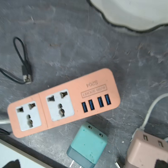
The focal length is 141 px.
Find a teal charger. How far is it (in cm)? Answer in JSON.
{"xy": [87, 145], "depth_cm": 18.6}
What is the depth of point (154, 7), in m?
0.18
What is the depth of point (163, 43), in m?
0.19
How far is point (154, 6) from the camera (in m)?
0.18
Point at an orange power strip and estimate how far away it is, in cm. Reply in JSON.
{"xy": [64, 103], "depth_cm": 18.8}
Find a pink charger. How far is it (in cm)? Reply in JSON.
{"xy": [145, 153], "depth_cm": 16.7}
